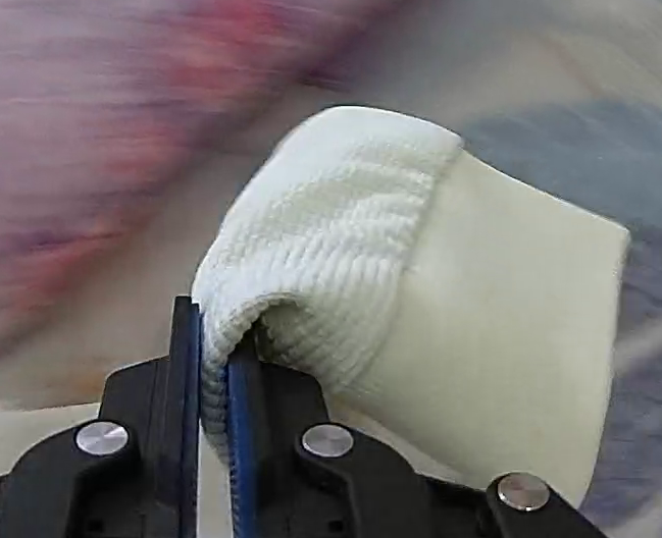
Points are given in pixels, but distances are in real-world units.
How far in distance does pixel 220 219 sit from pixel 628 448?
0.31m

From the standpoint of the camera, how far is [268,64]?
38.4 centimetres

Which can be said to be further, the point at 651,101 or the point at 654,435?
the point at 651,101

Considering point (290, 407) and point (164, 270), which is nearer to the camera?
point (290, 407)

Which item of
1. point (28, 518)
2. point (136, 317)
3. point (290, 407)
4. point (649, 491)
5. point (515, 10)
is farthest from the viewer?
point (515, 10)

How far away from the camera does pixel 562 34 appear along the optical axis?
0.48 metres

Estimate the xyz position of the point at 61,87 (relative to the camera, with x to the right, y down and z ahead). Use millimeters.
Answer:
(-163, -110, 346)

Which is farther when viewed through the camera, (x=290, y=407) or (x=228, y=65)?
(x=228, y=65)

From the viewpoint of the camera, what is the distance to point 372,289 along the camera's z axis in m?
0.12

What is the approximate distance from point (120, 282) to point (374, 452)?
0.36m

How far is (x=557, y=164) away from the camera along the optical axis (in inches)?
16.80

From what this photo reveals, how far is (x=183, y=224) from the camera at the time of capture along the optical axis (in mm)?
430

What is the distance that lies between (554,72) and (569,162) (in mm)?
86

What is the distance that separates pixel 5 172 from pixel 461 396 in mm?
326

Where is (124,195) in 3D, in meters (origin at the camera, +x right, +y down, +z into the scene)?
(-0.129, -0.045, 0.376)

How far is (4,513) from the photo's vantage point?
0.216ft

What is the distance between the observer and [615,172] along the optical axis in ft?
1.38

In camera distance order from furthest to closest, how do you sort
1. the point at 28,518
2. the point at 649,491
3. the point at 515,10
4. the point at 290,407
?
the point at 515,10 > the point at 649,491 > the point at 290,407 > the point at 28,518

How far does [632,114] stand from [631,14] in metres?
0.12

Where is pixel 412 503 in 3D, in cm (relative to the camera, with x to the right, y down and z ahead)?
(1.2, 3.1, 7.8)

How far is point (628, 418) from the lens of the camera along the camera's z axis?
13.32 inches

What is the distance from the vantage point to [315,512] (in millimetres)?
82

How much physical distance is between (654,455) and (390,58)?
354mm
